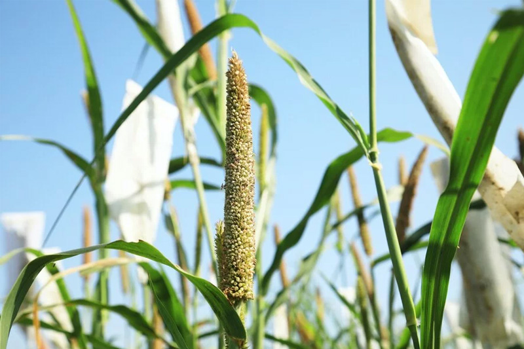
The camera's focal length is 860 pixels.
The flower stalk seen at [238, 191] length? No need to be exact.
25 centimetres.

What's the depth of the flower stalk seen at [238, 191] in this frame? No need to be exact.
84 centimetres.

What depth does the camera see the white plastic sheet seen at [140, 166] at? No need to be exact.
131 centimetres.

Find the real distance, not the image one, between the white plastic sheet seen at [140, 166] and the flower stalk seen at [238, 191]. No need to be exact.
50 centimetres.

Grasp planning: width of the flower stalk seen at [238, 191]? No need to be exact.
3 centimetres.

